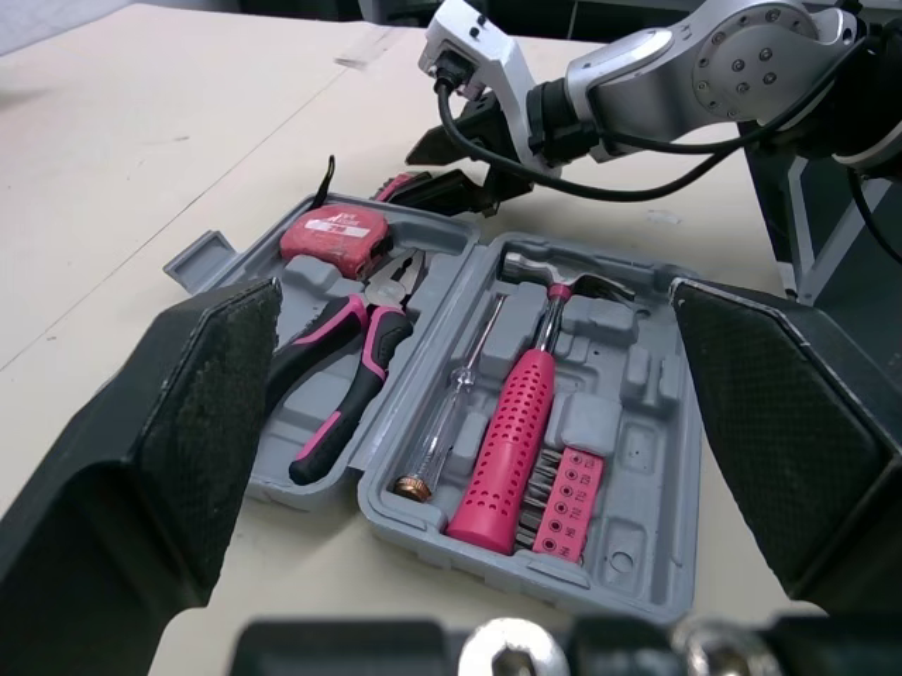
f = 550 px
Width-wise, the pink bit strip comes in at 1.6 cm.
Measured from the camera, the closer of the thin screwdriver and the pink bit strip is the pink bit strip.
